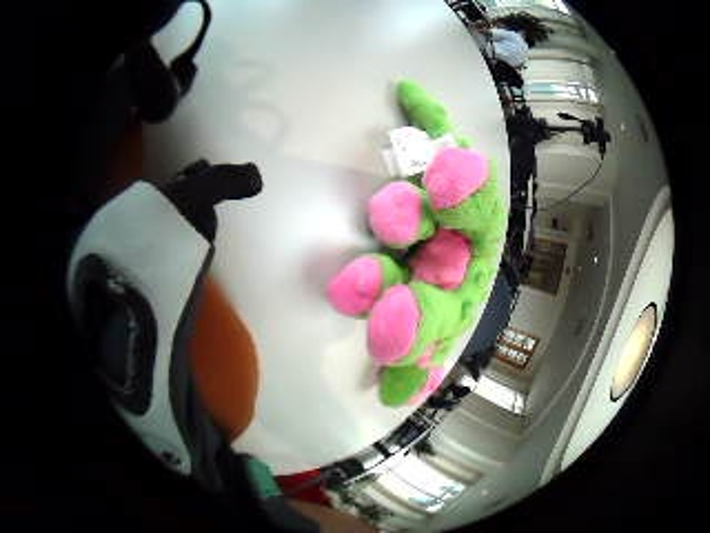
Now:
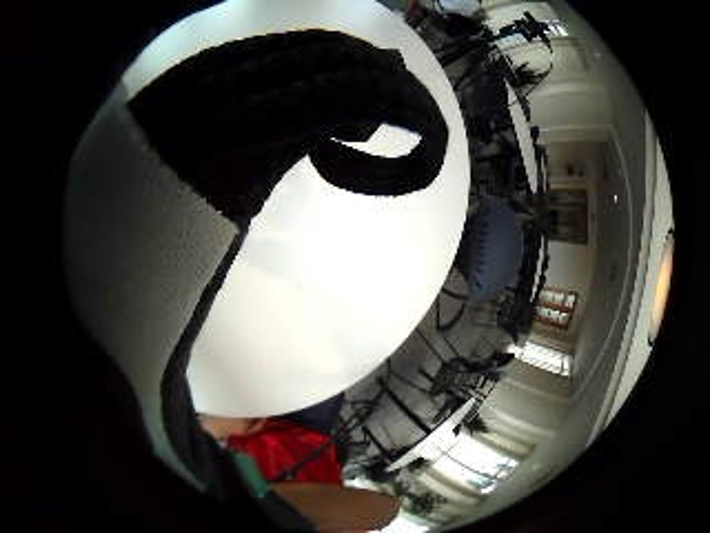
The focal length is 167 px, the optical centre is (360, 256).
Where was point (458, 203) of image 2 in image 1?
[484, 302]
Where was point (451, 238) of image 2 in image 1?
[471, 333]
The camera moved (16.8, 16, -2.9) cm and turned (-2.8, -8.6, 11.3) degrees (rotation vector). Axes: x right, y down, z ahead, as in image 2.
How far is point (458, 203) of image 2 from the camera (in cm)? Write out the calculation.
Match in image 1: (484, 302)
Lens distortion: too large to triangulate
Depth by eye: about 35.1 cm
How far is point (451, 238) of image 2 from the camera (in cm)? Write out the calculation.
Match in image 1: (471, 333)
Lens distortion: too large to triangulate
Depth by eye: about 35.1 cm
